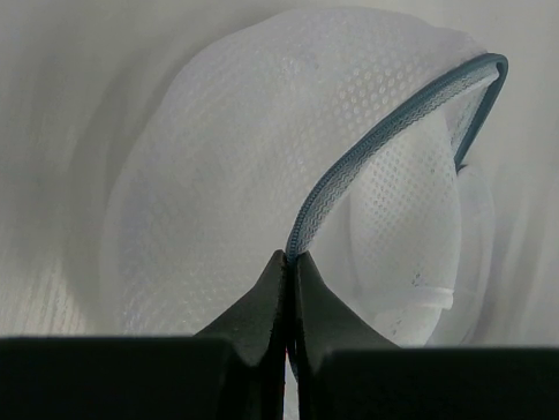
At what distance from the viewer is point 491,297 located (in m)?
0.41

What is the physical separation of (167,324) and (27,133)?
0.09 meters

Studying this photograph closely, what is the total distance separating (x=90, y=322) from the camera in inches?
7.12

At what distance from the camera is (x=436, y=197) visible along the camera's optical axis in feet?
0.74

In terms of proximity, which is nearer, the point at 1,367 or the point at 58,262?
the point at 1,367

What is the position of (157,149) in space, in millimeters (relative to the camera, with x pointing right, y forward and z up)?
(-49, 183, 24)

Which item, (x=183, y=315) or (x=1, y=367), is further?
(x=183, y=315)

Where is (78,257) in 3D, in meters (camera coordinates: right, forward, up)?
(-0.076, 0.173, -0.018)

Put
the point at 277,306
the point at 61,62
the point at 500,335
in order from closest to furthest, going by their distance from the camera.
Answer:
the point at 277,306, the point at 61,62, the point at 500,335

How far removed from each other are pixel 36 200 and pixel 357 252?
0.530ft

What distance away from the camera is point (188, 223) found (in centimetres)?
19.2

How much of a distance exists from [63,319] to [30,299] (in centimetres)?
1.5

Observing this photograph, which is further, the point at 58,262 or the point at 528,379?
the point at 58,262

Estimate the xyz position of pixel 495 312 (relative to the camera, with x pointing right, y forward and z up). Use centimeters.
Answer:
(20.7, 42.6, -9.8)

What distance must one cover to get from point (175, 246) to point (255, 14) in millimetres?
108

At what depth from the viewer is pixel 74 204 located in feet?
0.55

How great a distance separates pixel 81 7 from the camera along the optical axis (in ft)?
0.52

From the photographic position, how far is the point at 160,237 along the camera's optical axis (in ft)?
0.62

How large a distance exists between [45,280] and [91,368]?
0.15m

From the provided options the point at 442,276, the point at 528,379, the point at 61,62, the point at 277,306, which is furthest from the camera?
the point at 442,276

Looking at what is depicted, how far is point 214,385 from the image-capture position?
0.110 ft

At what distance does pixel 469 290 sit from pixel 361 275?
171mm

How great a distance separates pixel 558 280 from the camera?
53.0cm
